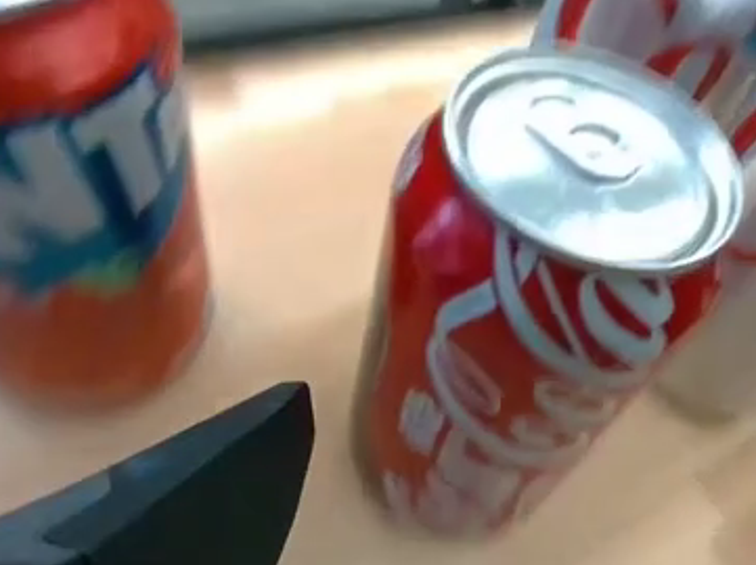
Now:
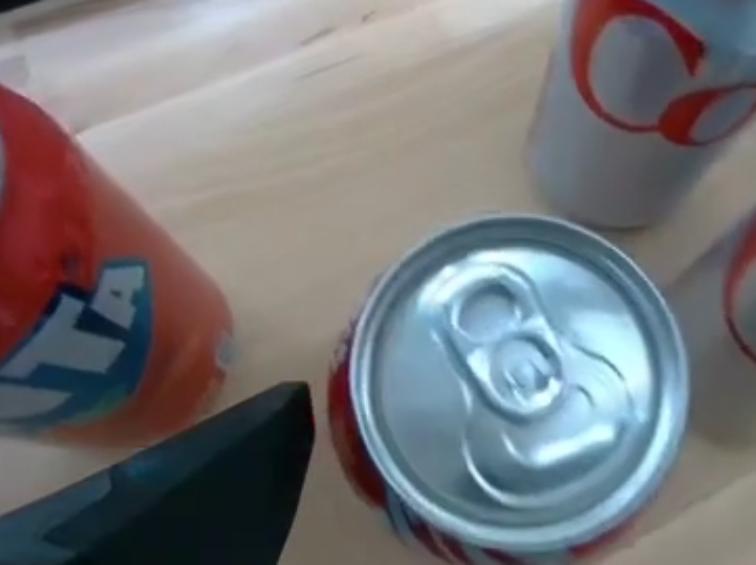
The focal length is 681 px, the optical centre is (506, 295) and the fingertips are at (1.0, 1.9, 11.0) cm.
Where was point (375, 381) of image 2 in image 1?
[463, 140]
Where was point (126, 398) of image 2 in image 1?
[133, 277]
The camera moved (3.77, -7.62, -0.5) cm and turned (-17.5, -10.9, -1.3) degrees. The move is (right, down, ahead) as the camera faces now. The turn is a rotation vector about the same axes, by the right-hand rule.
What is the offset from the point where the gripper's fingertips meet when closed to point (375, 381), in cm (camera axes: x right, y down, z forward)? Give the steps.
Same point in image 1: (463, 140)
Lens distortion: small
With the camera's turn undone = (463, 140) rotated by (17.5, 10.9, 1.3) degrees = (604, -106)
Parallax in y = -106 - 381 = -487 px
Pixels from centre = -106 - 295 = -401 px
Depth = (focal length * move down - pixels from centre * move ahead) / parallax = (681 * (-7.62) - (-401) * (-0.5)) / (-487) = (-5189.22 - 200.5) / (-487) = -5389.72 / (-487) = 11.1 cm
Right of the camera = (x - centre x) * depth / focal length = (375 - 506) * 11.1 / 681 = -2.1 cm
Down from the camera = (y - centre y) * depth / focal length = (381 - 295) * 11.1 / 681 = 1.4 cm
From the fingertips = (right, down, depth) - fingertips = (-2.1, 1.4, 11.1) - (1.0, 1.9, 11.0) = (-3.1, -0.5, 0.1) cm
Between the fingers? maybe
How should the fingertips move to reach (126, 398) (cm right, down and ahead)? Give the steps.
Same point in image 1: (133, 277)
Lens distortion: small
With the camera's turn undone = (133, 277) rotated by (17.5, 10.9, 1.3) degrees = (275, 63)
Parallax in y = 63 - 398 = -335 px
Pixels from centre = 63 - 295 = -232 px
Depth = (focal length * move down - pixels from centre * move ahead) / parallax = (681 * (-7.62) - (-232) * (-0.5)) / (-335) = (-5189.22 - 116) / (-335) = -5305.22 / (-335) = 15.8 cm
Right of the camera = (x - centre x) * depth / focal length = (126 - 506) * 15.8 / 681 = -8.8 cm
Down from the camera = (y - centre y) * depth / focal length = (398 - 295) * 15.8 / 681 = 2.4 cm
From the fingertips = (right, down, depth) - fingertips = (-8.8, 2.4, 15.8) - (1.0, 1.9, 11.0) = (-9.8, 0.5, 4.8) cm
Between the fingers? no
